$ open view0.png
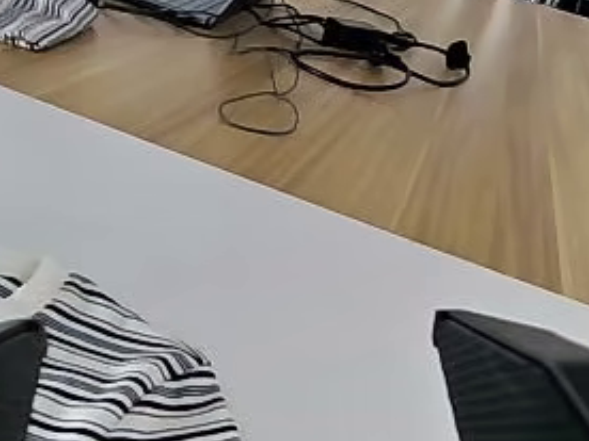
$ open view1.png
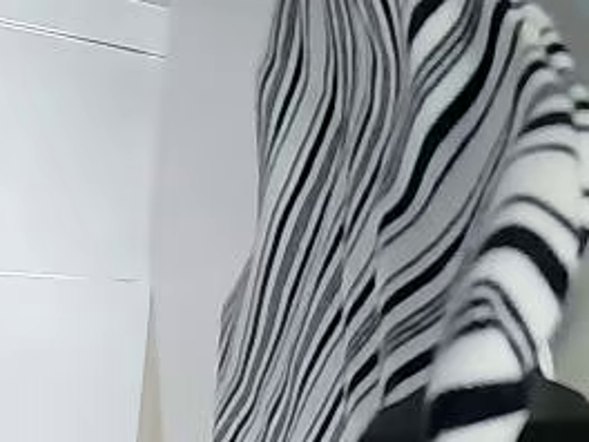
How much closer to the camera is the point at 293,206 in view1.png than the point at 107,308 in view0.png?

73 millimeters

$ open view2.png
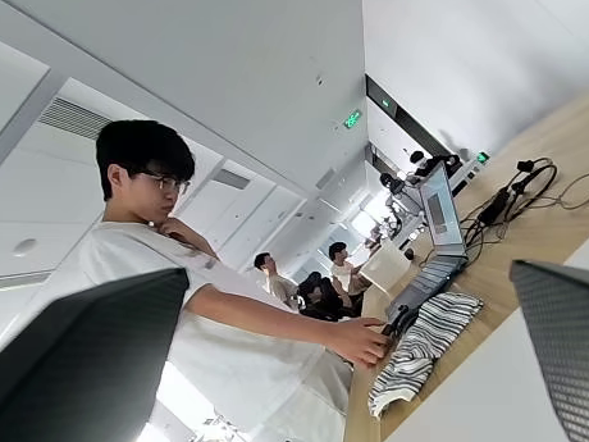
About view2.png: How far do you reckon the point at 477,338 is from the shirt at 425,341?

~108 millimeters

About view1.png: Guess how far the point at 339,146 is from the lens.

~211 millimeters

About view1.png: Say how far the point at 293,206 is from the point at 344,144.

~47 millimeters

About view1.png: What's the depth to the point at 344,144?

~206 millimeters

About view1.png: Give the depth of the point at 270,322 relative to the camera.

~255 millimeters

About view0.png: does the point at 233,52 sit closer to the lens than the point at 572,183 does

nope

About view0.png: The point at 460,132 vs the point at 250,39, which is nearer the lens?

the point at 460,132

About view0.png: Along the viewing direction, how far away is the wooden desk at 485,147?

~680 millimeters

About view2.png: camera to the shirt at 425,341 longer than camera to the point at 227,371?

nope

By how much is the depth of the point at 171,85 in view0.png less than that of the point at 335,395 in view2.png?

231 millimeters

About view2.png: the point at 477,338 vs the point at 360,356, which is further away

the point at 360,356

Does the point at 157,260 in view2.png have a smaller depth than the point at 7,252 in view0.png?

nope

